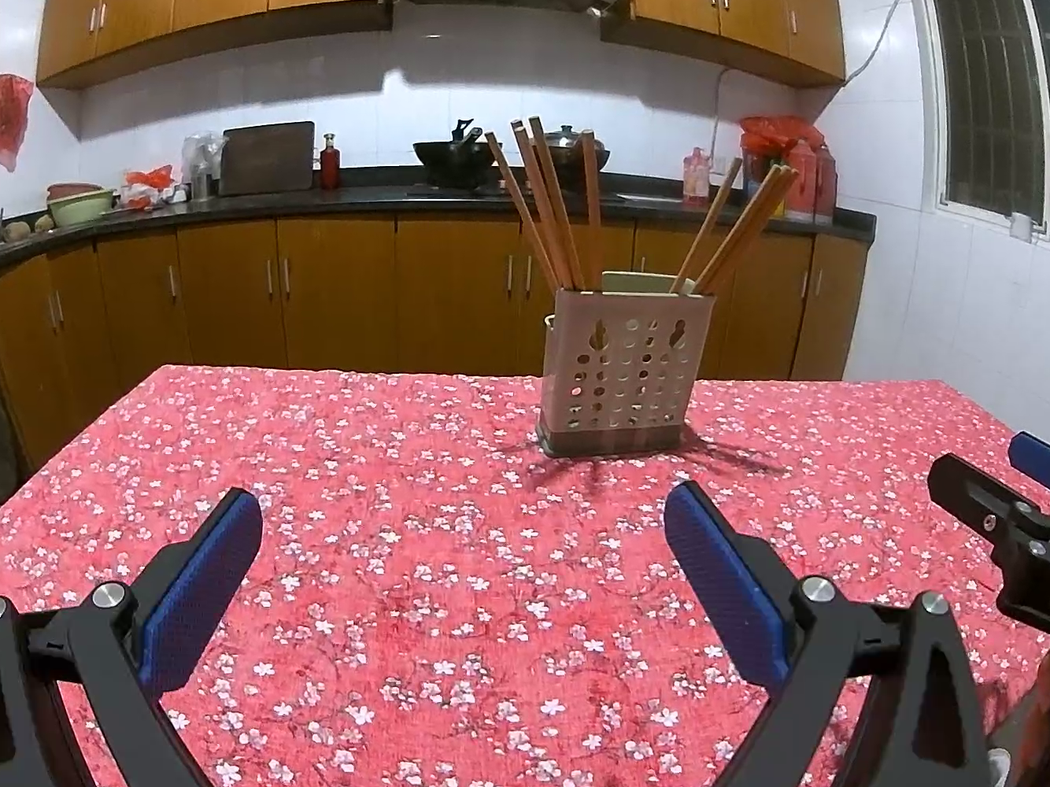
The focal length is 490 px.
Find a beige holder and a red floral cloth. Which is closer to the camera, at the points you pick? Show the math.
Beige holder: at (624, 348), depth ~ 36.6 cm
Red floral cloth: at (463, 646), depth ~ 22.2 cm
Compare the depths: 22.2 < 36.6
Closer: red floral cloth
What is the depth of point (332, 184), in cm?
185.5
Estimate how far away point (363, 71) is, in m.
1.76
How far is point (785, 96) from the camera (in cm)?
181.8
